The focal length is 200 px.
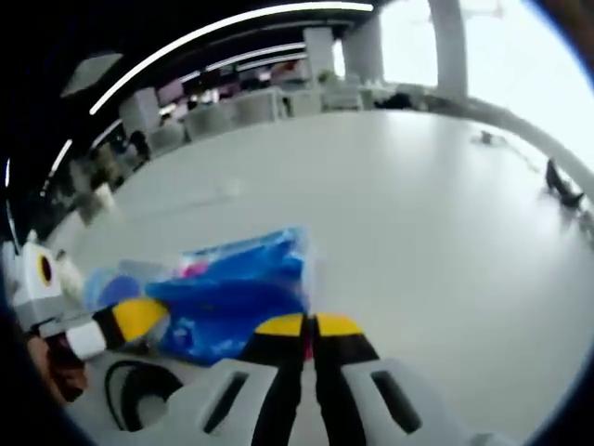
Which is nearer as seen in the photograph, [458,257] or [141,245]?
[458,257]

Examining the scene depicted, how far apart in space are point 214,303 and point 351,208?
0.185 meters

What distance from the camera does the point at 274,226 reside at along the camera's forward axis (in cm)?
23.3

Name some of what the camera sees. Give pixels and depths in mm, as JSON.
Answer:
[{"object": "white pack", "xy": [142, 269], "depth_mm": 188}, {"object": "blue packet", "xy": [232, 297], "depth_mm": 125}]

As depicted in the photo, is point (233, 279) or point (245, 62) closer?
point (233, 279)

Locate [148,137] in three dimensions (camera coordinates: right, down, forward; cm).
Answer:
(-210.1, -119.6, 183.4)

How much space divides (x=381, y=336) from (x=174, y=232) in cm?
30.1

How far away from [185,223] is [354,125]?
0.526m

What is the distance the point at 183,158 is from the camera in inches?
23.46

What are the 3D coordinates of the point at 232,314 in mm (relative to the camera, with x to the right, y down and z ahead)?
(-53, 64, 128)

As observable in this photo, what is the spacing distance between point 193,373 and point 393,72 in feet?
13.841

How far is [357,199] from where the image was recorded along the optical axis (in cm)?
25.1

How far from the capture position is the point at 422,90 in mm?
1580

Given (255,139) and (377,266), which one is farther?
(255,139)

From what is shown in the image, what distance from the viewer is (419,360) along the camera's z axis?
0.102 metres

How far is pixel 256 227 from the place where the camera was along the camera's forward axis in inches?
9.33

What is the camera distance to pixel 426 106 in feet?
5.548

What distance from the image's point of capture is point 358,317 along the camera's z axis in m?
0.139
